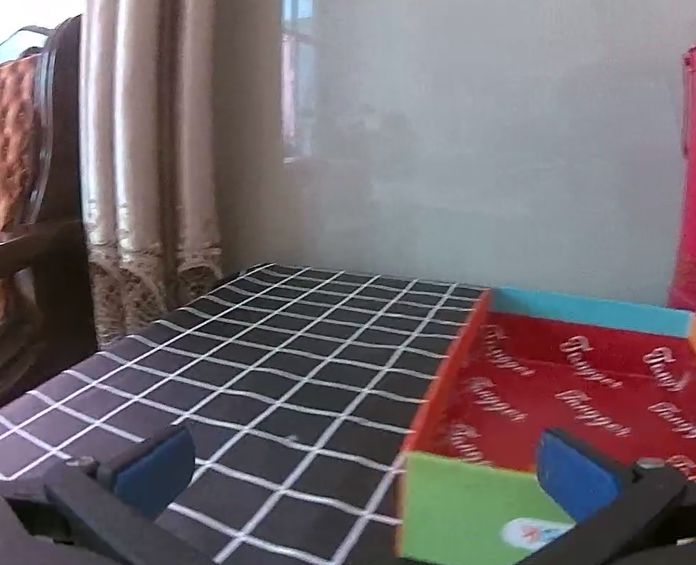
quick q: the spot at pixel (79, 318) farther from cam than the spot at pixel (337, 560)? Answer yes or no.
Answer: Yes.
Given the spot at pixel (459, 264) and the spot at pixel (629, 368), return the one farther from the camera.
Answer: The spot at pixel (459, 264).
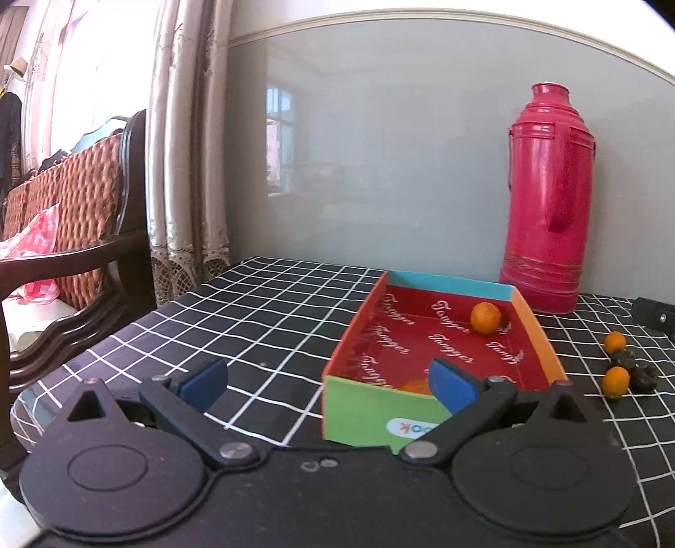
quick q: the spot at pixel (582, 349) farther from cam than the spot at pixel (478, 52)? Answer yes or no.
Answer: No.
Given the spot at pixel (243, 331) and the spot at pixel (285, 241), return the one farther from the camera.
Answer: The spot at pixel (285, 241).
